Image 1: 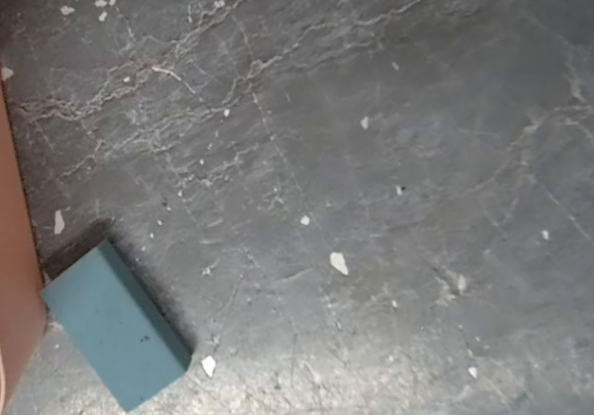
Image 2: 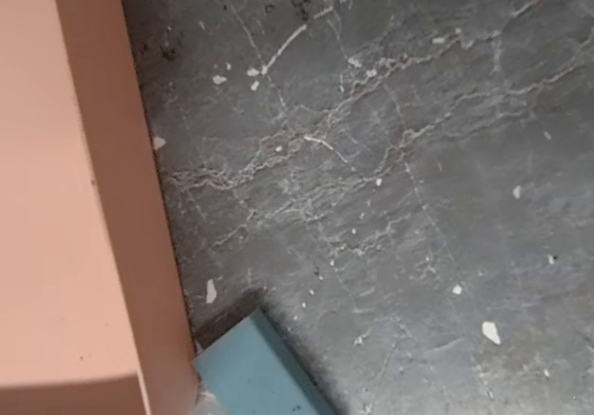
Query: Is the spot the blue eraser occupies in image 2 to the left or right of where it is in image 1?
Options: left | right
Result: right
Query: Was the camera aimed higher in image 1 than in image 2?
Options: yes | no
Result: no
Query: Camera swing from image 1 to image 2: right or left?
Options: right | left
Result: left
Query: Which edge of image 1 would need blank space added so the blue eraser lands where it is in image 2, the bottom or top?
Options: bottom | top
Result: top
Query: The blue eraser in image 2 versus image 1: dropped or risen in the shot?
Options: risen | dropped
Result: dropped
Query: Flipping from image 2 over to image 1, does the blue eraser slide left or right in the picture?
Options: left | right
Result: left
